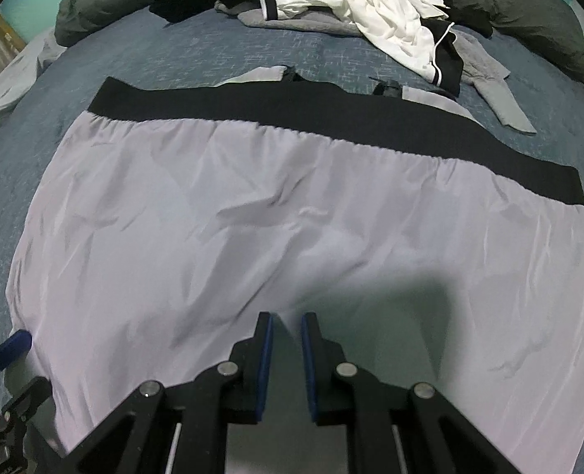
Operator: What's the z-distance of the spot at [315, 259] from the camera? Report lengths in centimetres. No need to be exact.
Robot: 13cm
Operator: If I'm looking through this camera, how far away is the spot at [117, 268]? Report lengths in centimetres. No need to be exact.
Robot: 13cm
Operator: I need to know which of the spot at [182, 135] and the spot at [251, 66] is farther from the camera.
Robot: the spot at [251, 66]
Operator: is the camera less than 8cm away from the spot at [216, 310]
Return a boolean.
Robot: false
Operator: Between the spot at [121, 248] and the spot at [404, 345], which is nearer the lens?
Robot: the spot at [404, 345]
